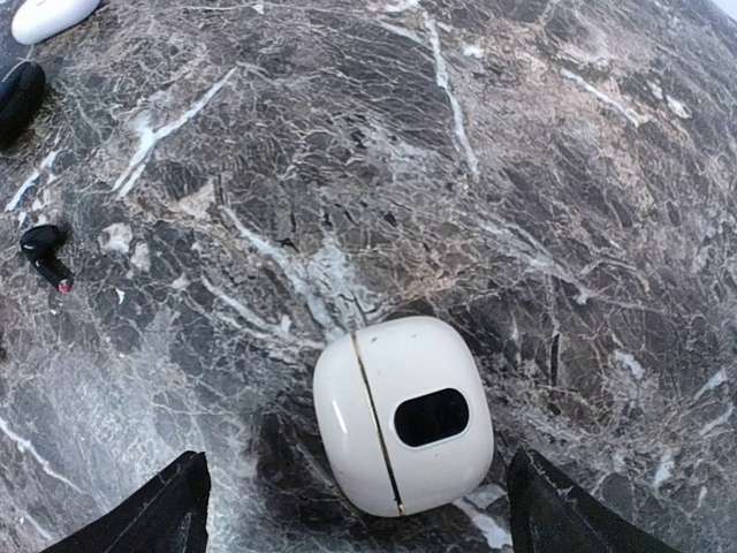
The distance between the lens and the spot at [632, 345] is 12 centimeters.
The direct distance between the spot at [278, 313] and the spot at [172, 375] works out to 4 centimeters.
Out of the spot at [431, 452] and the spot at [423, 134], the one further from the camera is the spot at [423, 134].
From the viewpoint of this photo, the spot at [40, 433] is 11 centimeters away.
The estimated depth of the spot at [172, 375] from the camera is 12 centimeters.
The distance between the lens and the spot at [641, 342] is 12 centimeters.
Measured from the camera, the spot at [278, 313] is 12 centimeters away.
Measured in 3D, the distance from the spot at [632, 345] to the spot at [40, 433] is 23 centimeters.
